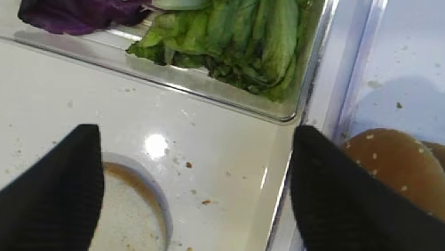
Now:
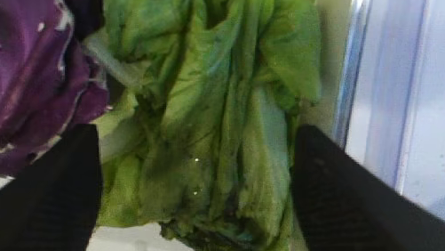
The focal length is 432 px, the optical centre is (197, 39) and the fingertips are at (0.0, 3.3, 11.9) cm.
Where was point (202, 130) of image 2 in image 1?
[248, 1]
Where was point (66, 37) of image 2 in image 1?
out of view
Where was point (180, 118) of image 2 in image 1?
out of view
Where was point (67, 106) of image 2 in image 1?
out of view
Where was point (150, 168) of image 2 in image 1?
[214, 18]
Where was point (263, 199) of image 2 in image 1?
[278, 53]
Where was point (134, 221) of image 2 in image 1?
[201, 48]
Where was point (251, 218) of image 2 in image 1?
[268, 66]
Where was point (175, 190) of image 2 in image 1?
[227, 34]
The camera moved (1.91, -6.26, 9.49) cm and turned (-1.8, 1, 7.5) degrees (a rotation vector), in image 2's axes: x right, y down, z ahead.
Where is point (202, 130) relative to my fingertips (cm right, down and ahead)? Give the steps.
Same point in image 1: (248, 1)
Lens distortion: small
Without the rotation = (248, 1) rotated by (1.8, -1, -7.5) degrees = (234, -18)
Disparity in y = -18 - 130 = -148 px
Pixels from centre = -18 - 39 = -57 px
Depth = (focal length * move down - pixels from centre * move ahead) / disparity = (432 * (-6.26) - (-57) * 9.49) / (-148) = (-2704.32 - (-540.93)) / (-148) = -2163.39 / (-148) = 14.6 cm
Right of the camera = (x - centre x) * depth / focal length = (202 - 197) * 14.6 / 432 = 0.2 cm
Down from the camera = (y - centre y) * depth / focal length = (130 - 39) * 14.6 / 432 = 3.1 cm
Offset = (right, down, depth) - fingertips = (0.2, 3.1, 14.6) - (0.0, 3.3, 11.9) = (0.2, -0.2, 2.7) cm
Between the fingers? no
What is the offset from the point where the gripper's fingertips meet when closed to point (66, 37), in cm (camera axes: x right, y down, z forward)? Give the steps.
Same point in image 1: out of view, so can't triangulate
Depth: about 14.1 cm
Right of the camera = (x - centre x) * depth / focal length = (66 - 197) * 14.1 / 432 = -4.3 cm
Down from the camera = (y - centre y) * depth / focal length = (37 - 39) * 14.1 / 432 = -0.1 cm
Offset = (right, down, depth) - fingertips = (-4.3, -0.1, 14.1) - (0.0, 3.3, 11.9) = (-4.3, -3.4, 2.2) cm
Between the fingers? no
